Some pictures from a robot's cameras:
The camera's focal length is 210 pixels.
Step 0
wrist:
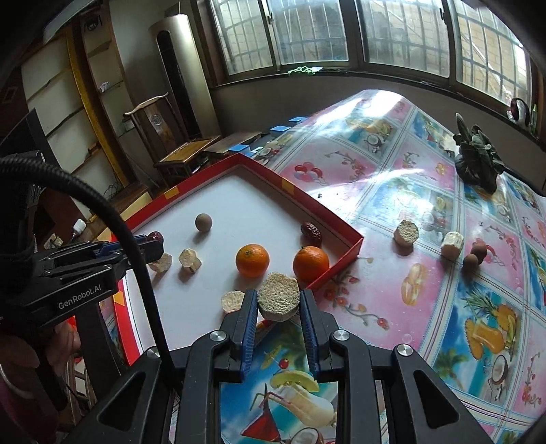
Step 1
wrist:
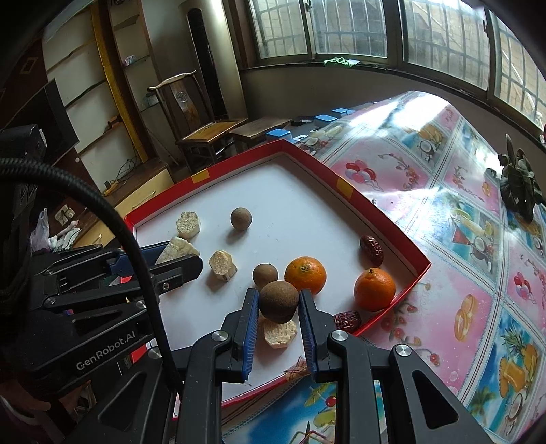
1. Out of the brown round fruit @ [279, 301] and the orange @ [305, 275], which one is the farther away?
the orange
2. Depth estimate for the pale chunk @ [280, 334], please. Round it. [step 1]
6 inches
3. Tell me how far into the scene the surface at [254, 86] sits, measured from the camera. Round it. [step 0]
52 inches
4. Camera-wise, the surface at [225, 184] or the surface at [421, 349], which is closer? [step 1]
the surface at [421, 349]
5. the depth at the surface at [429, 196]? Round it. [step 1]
9 inches
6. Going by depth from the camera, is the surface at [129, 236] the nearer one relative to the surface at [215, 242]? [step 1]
yep
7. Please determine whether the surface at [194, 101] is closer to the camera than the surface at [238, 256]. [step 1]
nope
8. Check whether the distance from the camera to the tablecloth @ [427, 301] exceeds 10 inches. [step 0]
nope
